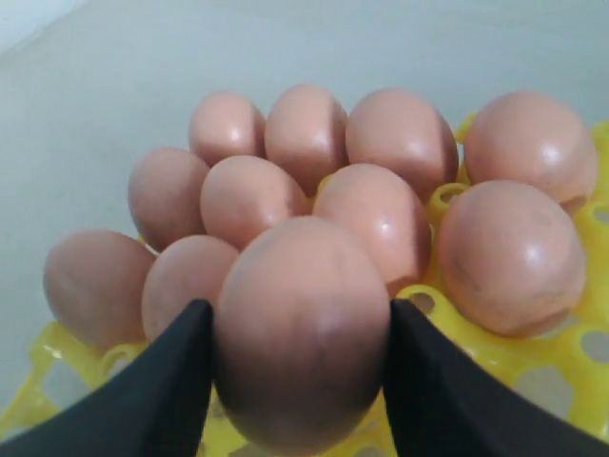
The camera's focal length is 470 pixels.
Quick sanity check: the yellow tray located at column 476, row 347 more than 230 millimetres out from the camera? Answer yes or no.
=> no
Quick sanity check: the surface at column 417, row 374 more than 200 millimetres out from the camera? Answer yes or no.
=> no
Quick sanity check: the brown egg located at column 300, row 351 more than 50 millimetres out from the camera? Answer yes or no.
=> yes
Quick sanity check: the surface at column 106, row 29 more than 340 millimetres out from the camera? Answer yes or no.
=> yes
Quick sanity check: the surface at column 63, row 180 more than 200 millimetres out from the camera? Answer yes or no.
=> yes
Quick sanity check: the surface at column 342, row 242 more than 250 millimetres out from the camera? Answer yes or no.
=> no
